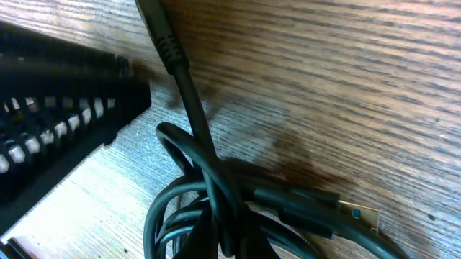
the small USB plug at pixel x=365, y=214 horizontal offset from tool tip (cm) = right: 5.1
